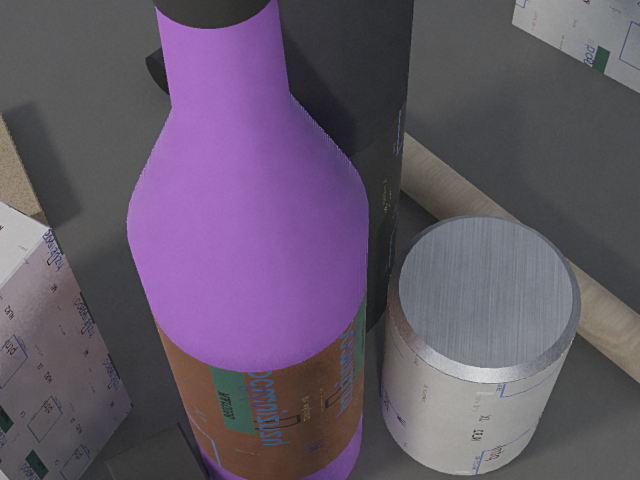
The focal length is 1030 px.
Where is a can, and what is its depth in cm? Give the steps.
Pixel: (474, 341)
Opposite edges: (384, 338), (567, 351)
Size in pixels = sqrt((567 - 384)**2 + (351 - 338)**2) = 183 px
True size ~ 7.3 cm
Distance = focal length * true size / size in pixels = 1030 * 7.3 / 183 = 41.1 cm
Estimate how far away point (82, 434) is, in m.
0.451
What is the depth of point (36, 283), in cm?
36.0
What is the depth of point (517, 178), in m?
0.553
